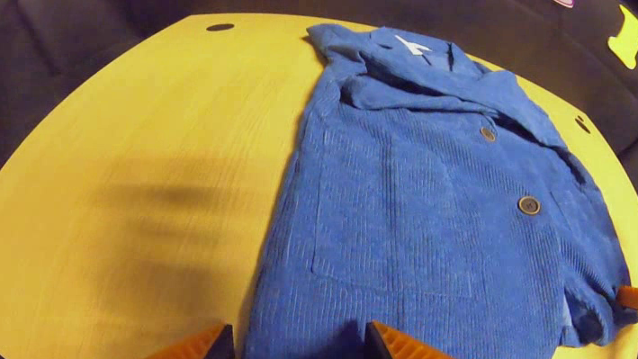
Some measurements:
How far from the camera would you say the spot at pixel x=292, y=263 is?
15.8 cm
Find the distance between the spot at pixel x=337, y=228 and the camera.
17.9 cm
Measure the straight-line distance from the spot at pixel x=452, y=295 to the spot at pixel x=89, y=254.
25.3 cm
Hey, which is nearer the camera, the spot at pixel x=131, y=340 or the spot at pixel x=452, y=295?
the spot at pixel x=131, y=340
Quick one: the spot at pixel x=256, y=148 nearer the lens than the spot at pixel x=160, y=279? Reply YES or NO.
NO
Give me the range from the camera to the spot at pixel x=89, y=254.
15.1 cm
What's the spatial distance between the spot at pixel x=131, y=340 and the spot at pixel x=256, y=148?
18.4 cm
